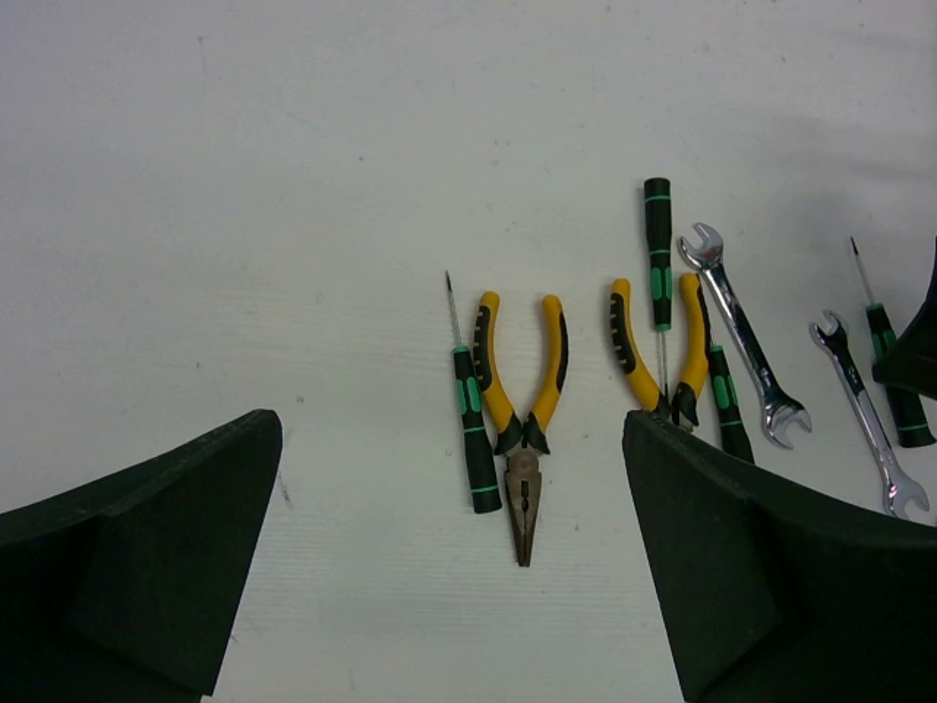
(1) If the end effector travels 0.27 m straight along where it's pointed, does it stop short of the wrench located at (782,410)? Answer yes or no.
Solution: no
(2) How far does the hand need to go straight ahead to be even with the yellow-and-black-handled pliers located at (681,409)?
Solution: around 0.114 m
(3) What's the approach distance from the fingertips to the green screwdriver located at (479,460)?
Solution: around 0.079 m
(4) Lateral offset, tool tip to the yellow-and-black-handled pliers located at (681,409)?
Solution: 0.133 m right
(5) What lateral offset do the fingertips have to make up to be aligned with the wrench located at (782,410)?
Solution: 0.204 m right
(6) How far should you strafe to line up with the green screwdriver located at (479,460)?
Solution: 0.010 m right
